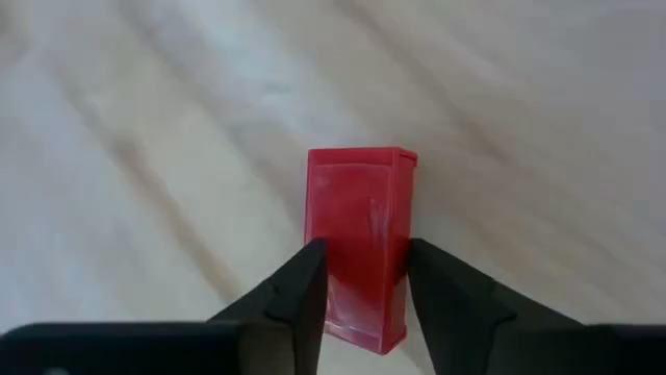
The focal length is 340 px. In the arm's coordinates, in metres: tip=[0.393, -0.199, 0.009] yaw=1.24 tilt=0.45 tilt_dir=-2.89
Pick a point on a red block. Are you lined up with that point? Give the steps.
Red block: pixel (359, 177)
Spot straight below the gripper: (366, 250)
Gap right in the picture: about -0.001 m
Gap up in the picture: about 0.023 m
Picture right, in the arm's axes = (cos(yaw), sin(yaw)) = (cos(1.24), sin(1.24)) = (0.325, 0.946)
Picture up, in the arm's axes = (-sin(yaw), cos(yaw)) = (-0.946, 0.325)
Move = gap right * picture right + gap up * picture up = -0.001 * (0.325, 0.946) + 0.023 * (-0.946, 0.325) = (-0.022, 0.007) m
Target = tip + move = (0.393, -0.199) + (-0.022, 0.007) = (0.371, -0.192) m
Distance to move = sqrt((-0.022)^2 + 0.007^2) = 0.023 m
Lined up (within 0.02 m)? 0.023 >= 0.02, so no
